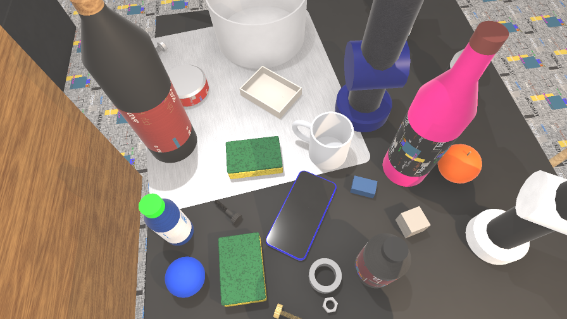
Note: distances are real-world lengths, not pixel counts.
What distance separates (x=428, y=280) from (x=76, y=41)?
7.024ft

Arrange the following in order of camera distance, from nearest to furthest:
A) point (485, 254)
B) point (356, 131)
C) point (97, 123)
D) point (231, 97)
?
1. point (485, 254)
2. point (356, 131)
3. point (231, 97)
4. point (97, 123)

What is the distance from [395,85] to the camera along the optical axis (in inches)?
21.11

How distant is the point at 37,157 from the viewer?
838 millimetres

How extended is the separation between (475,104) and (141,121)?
0.449m

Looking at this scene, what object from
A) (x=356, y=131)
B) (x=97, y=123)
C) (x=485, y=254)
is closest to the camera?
(x=485, y=254)

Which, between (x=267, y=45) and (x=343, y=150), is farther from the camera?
(x=267, y=45)

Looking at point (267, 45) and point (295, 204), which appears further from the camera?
point (267, 45)

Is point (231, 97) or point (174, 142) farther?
point (231, 97)

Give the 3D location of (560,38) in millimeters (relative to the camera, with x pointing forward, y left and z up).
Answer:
(1826, -1495, 653)

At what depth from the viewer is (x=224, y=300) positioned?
0.479 meters

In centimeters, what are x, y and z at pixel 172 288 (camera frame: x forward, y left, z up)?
(47.1, 15.4, -17.9)

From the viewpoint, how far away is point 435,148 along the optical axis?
1.526 ft

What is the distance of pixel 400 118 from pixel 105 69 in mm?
500

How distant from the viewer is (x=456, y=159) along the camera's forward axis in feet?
1.778

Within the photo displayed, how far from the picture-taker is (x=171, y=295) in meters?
0.512

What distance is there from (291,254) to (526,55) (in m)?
1.905

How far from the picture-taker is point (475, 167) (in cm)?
53.7

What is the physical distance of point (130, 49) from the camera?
406 mm

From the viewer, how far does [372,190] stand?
1.845 ft

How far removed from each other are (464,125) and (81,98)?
5.967ft

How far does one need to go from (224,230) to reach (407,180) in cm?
31.3

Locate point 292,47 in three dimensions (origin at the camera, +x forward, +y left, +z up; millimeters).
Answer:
(700, -18, 231)
